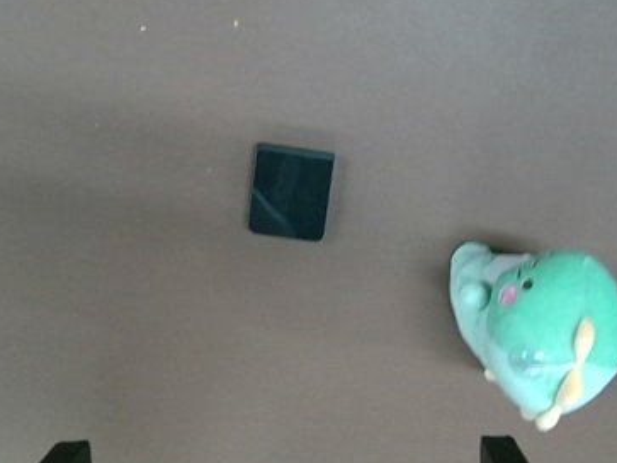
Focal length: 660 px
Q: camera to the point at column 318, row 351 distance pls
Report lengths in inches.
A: Its depth is about 25.9 inches.
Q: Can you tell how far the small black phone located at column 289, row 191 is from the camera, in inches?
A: The depth is 23.8 inches.
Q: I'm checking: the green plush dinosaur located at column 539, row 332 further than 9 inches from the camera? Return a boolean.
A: true
